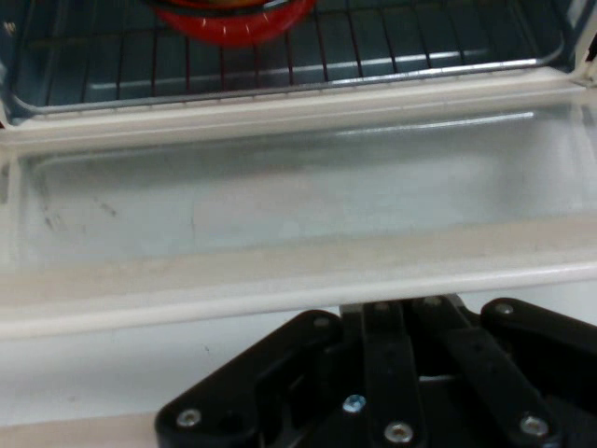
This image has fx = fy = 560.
what depth is the pane at (298, 186) at -> ~0.401 metres.
Is the spot at pixel (513, 21) more in the foreground than the spot at pixel (47, 415)? -> No.
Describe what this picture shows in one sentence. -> A black robot gripper is in front of a small white oven with its door open and a red item on the wire rack inside.
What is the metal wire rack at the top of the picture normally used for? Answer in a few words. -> Holding food or dishes
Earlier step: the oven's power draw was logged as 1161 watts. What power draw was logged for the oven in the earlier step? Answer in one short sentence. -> The logged power draw was 1161 watts.
How far is the spot at pixel (1, 198) from me, looking through this camera? -> ~0.404 metres.
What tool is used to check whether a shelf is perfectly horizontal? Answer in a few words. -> A spirit level
Judging from the image, how far is the pane at (298, 186) from the spot at pixel (47, 415)? -> ~0.212 metres.
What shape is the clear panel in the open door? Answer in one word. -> Rectangular
